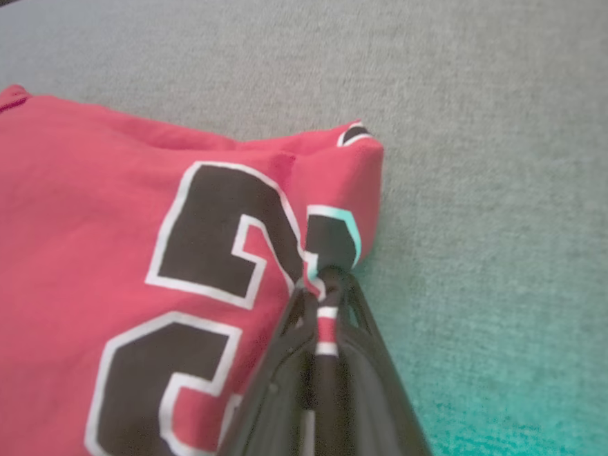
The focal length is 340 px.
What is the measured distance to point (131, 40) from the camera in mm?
217

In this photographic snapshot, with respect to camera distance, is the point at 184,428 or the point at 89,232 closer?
the point at 184,428

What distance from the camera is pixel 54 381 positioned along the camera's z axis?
83mm

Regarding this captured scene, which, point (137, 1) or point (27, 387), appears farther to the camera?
point (137, 1)

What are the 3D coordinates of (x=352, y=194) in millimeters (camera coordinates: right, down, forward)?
(13, -9, 89)

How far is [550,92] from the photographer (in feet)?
0.38

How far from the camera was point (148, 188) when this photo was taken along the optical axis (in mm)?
101

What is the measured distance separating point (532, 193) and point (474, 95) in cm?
4.5

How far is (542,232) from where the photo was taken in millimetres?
95

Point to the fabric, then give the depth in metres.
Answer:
[52, 258], 0.099 metres

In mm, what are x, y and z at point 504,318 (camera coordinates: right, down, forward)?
(54, 25, 87)

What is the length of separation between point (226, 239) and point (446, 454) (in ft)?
0.26

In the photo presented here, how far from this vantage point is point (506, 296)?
0.09 metres

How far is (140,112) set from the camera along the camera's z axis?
17.3 centimetres

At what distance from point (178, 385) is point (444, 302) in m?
0.07

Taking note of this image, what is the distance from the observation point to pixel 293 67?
158 mm

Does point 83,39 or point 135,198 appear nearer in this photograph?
point 135,198

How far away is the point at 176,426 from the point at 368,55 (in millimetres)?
151
